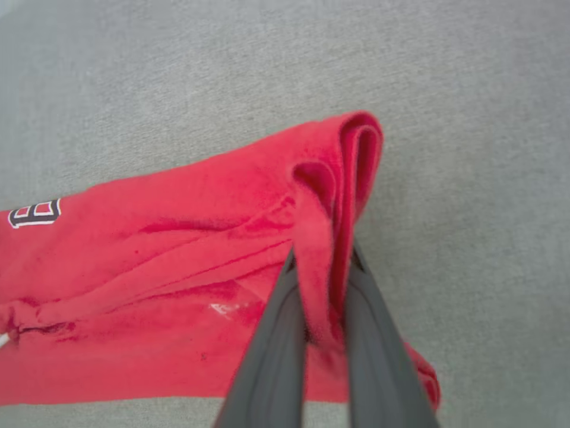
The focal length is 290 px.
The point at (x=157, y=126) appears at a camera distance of 0.22 m.
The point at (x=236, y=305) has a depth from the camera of 0.17 m.
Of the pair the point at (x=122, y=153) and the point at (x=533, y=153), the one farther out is the point at (x=122, y=153).
